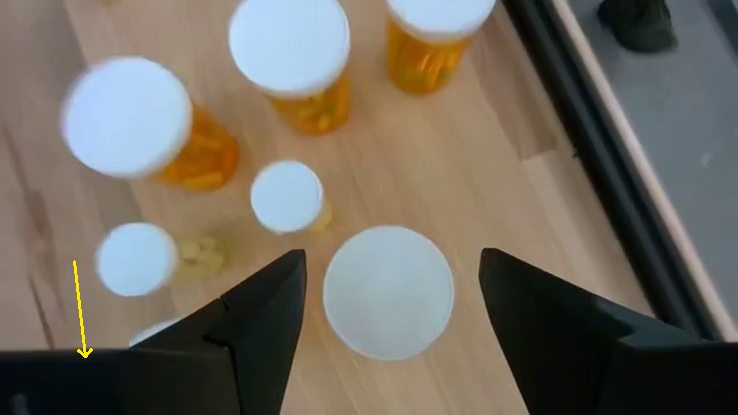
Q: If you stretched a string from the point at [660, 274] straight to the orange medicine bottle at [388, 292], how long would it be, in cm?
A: 19.3
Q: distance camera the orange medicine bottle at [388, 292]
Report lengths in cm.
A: 12.6
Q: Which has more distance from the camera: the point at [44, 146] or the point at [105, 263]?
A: point at [44, 146]
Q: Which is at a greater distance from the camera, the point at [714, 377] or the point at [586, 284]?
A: point at [586, 284]
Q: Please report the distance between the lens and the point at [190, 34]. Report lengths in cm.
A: 21.1
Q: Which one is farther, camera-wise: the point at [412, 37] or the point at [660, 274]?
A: point at [660, 274]
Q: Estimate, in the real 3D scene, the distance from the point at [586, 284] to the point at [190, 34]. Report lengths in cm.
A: 28.3
